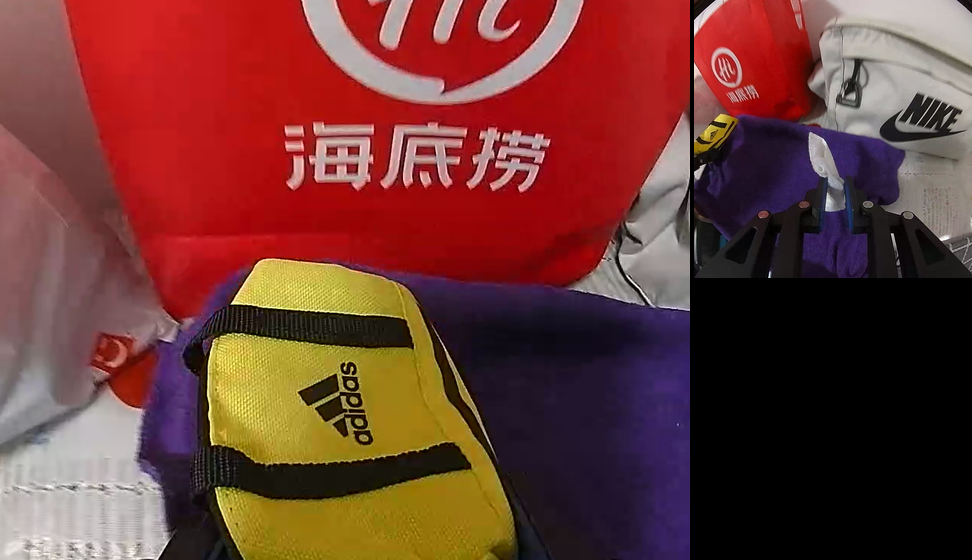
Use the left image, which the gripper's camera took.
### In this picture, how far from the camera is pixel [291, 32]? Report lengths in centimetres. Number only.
12.6

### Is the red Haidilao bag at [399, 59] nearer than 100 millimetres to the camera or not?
No.

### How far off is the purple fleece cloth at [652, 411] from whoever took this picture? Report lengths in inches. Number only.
7.5

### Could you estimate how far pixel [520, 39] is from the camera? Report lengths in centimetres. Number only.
12.9

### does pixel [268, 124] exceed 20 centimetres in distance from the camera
No.

